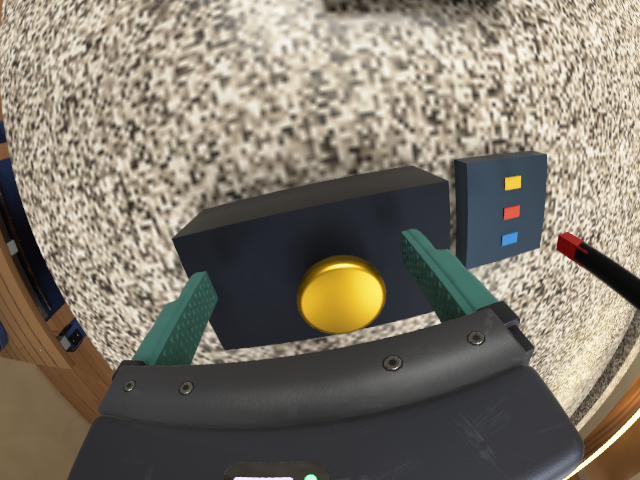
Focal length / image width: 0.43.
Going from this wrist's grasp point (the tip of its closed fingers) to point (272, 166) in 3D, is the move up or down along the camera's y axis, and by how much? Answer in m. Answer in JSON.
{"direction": "up", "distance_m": 0.073}

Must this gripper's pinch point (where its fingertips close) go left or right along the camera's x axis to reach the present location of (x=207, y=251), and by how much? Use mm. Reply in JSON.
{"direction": "left", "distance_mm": 63}

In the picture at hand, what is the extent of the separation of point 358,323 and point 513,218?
0.182 metres

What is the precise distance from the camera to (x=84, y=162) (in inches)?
7.57

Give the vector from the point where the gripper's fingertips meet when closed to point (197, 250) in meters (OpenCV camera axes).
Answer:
(-0.070, -0.009, 0.014)

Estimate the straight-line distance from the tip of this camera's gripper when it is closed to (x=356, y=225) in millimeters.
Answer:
41

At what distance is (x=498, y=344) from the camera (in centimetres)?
5.0

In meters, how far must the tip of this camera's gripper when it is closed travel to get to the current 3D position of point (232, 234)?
0.050

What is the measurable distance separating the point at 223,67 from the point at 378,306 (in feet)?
0.670

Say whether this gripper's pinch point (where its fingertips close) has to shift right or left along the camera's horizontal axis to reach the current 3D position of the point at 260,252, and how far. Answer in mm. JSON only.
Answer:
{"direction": "left", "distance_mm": 28}

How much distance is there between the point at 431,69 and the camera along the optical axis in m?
0.183

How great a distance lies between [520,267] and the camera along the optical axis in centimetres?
26.4

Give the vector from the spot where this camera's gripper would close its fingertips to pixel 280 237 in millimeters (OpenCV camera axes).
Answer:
(-15, -17, 14)

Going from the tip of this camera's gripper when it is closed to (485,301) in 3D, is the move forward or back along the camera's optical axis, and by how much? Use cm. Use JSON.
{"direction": "back", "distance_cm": 7.1}

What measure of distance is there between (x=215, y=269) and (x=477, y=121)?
24.3 centimetres

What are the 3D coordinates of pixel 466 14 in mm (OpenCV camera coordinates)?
(128, -197, 160)

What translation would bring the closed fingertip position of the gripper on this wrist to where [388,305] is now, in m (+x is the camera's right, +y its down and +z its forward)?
(0.058, 0.032, 0.039)

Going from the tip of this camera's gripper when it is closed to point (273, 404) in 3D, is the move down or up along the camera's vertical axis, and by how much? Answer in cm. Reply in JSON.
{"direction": "down", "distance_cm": 1.9}

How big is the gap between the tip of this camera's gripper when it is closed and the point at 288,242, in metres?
0.023

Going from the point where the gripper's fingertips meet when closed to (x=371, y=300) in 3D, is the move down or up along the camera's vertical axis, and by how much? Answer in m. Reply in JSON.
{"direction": "down", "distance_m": 0.019}
